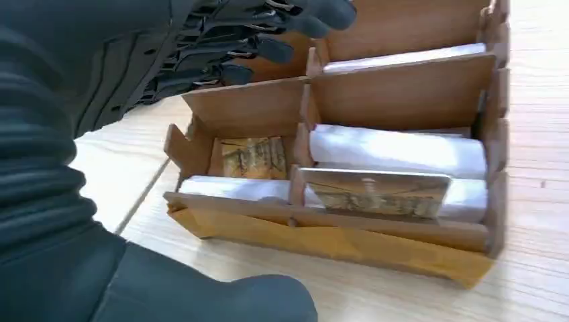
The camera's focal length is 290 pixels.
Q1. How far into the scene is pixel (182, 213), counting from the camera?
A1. Around 20.7 cm.

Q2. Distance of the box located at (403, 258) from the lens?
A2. Around 16.6 cm.

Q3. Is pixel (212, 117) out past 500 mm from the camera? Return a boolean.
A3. False

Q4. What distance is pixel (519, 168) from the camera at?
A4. Around 20.5 cm.

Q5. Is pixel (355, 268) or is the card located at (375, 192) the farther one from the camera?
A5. Pixel (355, 268).

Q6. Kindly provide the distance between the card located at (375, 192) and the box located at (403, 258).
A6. Around 6.7 cm.

